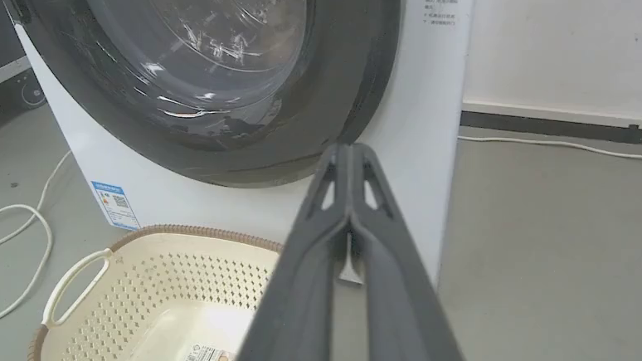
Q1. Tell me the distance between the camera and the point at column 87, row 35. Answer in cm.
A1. Looks like 50.3 centimetres.

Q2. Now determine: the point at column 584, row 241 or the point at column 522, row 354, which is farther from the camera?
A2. I'd go with the point at column 584, row 241.

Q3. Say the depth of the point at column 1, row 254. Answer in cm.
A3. The point at column 1, row 254 sits about 81.7 centimetres away.

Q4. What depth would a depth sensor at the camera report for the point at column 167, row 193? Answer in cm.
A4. Close to 67.1 centimetres.

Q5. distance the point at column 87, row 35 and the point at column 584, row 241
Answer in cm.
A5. About 84.3 centimetres.

